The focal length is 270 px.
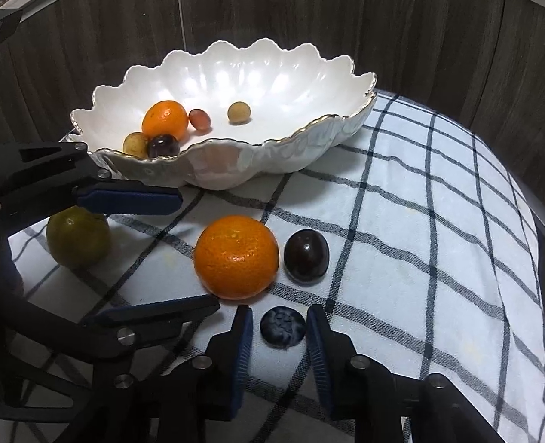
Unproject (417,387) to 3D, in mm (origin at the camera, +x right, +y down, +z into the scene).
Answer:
(44, 50, 60)

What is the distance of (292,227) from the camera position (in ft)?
0.56

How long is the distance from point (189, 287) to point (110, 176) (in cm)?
7.6

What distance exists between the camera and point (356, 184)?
19.9 cm

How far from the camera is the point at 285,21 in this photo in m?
0.48

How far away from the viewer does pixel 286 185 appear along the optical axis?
200 mm

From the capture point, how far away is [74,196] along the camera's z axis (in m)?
0.10

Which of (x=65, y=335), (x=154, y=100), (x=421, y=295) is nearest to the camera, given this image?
(x=65, y=335)

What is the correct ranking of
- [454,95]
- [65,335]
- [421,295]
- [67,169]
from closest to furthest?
[65,335] < [67,169] < [421,295] < [454,95]

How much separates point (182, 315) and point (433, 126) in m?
0.33

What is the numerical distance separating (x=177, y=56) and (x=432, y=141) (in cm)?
33.3

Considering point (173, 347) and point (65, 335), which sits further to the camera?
point (173, 347)

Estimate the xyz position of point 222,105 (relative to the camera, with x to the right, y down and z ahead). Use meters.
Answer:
(-0.060, -0.142, 0.297)

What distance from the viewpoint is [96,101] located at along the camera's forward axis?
211 millimetres

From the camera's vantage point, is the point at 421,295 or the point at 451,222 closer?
the point at 421,295

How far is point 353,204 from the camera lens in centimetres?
18.4

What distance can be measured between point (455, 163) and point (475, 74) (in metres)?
0.28

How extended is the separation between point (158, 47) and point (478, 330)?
0.65 m

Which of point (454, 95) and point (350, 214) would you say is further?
point (454, 95)

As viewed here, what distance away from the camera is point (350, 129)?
0.17 metres

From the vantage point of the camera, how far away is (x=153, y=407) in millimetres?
58

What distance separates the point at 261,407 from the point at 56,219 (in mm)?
160

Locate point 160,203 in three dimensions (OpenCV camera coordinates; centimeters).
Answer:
(-6.2, -1.1, 13.7)
